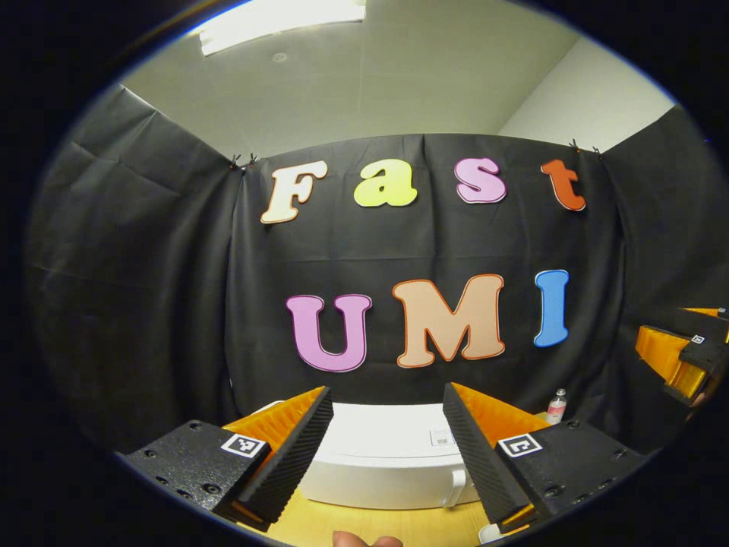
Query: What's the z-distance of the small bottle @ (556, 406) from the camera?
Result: 0.440 meters
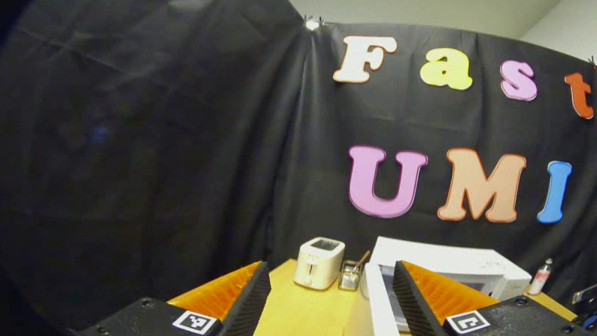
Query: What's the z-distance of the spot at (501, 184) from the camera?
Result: 0.645 meters
